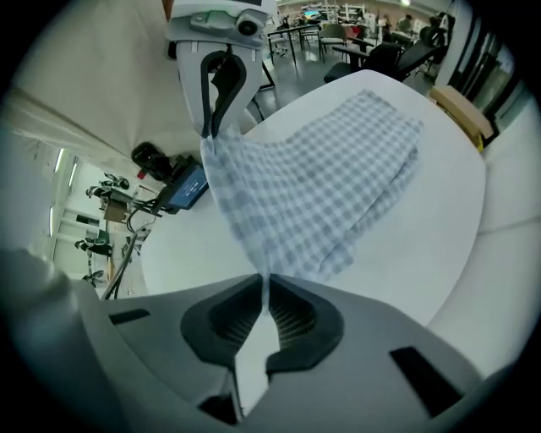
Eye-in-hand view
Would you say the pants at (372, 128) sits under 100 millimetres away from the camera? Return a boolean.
False
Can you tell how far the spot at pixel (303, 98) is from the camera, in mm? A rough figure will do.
~295 millimetres
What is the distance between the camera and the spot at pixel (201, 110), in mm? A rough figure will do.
~97 millimetres
